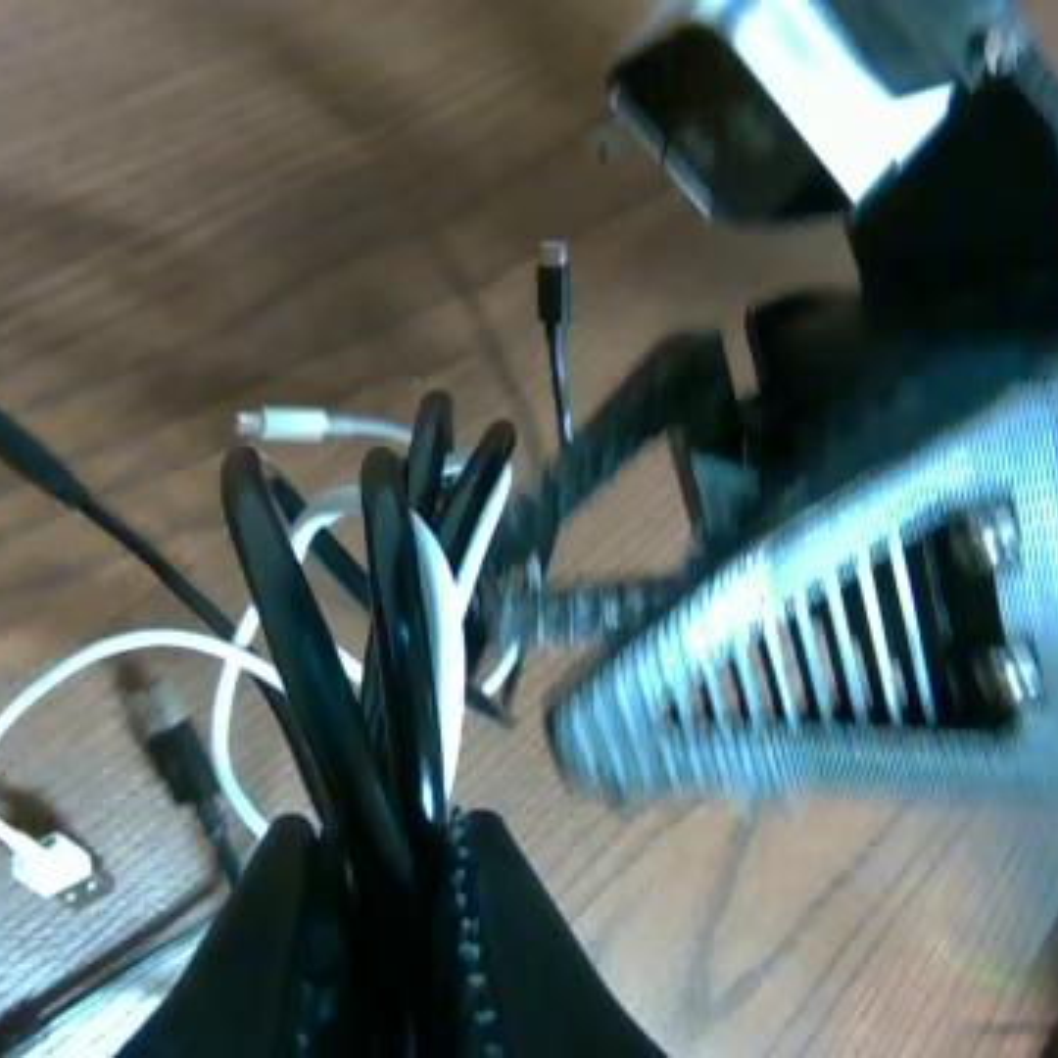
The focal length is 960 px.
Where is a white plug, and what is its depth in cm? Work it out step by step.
Location: (54, 868)
Edge pixels: (24, 884), (90, 853)
Size in the image = √((90 - 24)² + (884 - 853)²) = 73 px
Real size ≈ 1.8 cm
Distance = focal length · real size / size in the image = 960 · 1.8 / 73 = 23.7 cm
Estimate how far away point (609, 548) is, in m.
0.341
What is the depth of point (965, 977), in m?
0.386
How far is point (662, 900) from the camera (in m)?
0.327
